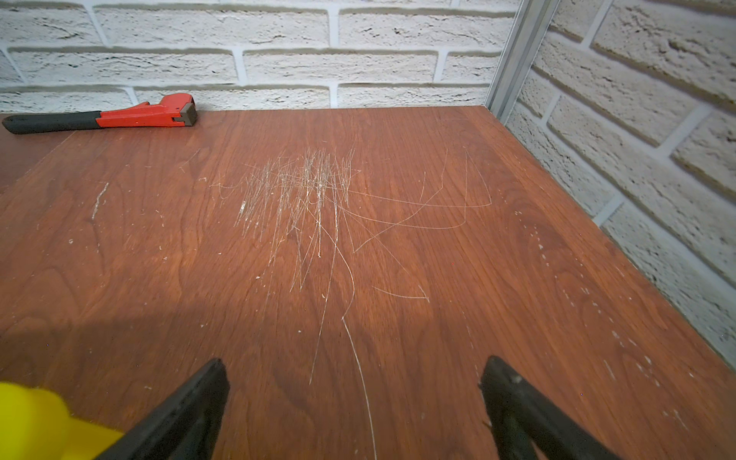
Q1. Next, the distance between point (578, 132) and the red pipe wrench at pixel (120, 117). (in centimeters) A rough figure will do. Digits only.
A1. 59

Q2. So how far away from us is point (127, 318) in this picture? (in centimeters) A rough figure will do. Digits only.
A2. 18

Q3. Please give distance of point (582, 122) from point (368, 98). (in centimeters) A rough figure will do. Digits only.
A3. 30

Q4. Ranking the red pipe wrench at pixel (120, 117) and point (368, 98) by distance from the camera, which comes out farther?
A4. point (368, 98)

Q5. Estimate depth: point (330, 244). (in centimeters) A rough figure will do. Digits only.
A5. 23

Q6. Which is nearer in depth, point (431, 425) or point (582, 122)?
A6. point (431, 425)

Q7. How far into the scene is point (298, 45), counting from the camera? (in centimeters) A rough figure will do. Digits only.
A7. 38

